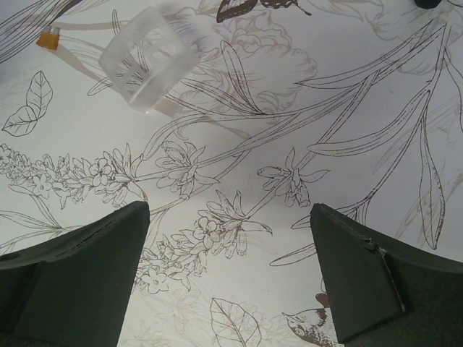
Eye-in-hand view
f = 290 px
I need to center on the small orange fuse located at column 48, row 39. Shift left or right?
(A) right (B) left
B

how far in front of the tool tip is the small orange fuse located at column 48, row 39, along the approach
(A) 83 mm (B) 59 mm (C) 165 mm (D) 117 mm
C

